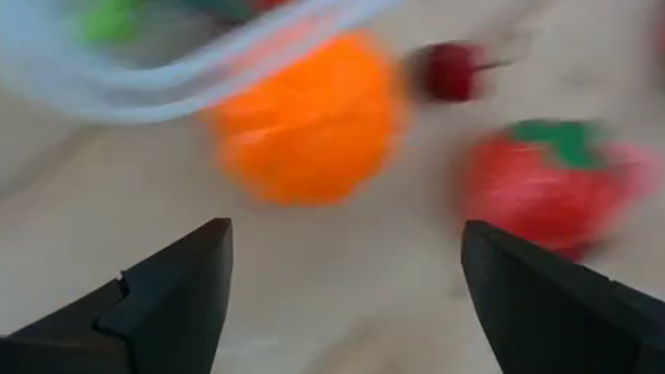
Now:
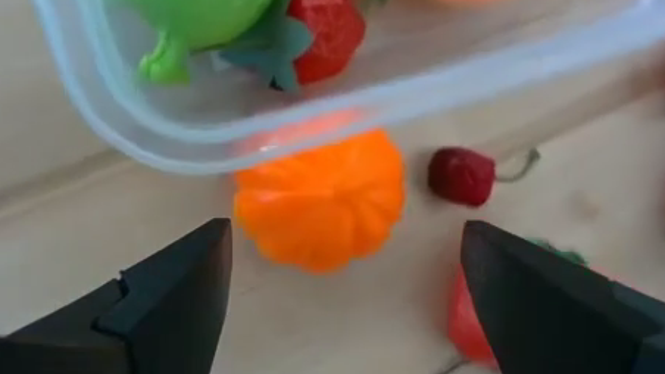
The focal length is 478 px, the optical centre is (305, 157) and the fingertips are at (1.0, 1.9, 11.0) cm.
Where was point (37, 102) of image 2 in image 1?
out of view
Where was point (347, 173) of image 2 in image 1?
[328, 95]
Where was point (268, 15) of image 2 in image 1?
out of view
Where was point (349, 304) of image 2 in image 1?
[369, 228]
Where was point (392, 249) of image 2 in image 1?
[398, 162]
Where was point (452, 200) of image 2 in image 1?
[451, 99]
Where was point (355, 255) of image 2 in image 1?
[358, 177]
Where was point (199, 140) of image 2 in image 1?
[167, 80]
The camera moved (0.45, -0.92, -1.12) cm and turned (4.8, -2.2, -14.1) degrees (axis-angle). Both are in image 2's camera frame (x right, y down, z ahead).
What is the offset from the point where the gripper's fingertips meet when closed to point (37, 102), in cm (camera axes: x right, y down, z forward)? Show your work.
In image 1: out of view, so can't triangulate
Depth by eye: about 14.7 cm
Right of the camera = (x - centre x) * depth / focal length = (37 - 305) * 14.7 / 478 = -8.2 cm
Down from the camera = (y - centre y) * depth / focal length = (102 - 157) * 14.7 / 478 = -1.7 cm
From the fingertips = (right, down, depth) - fingertips = (-8.2, -1.7, 14.7) - (1.0, 1.9, 11.0) = (-9.2, -3.6, 3.7) cm
Between the fingers? no
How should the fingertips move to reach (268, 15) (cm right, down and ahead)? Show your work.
In image 1: out of view, so can't triangulate
Depth by eye: about 13.1 cm
Right of the camera = (x - centre x) * depth / focal length = (268 - 305) * 13.1 / 478 = -1.0 cm
Down from the camera = (y - centre y) * depth / focal length = (15 - 157) * 13.1 / 478 = -3.9 cm
From the fingertips = (right, down, depth) - fingertips = (-1.0, -3.9, 13.1) - (1.0, 1.9, 11.0) = (-2.0, -5.8, 2.1) cm
Between the fingers? no
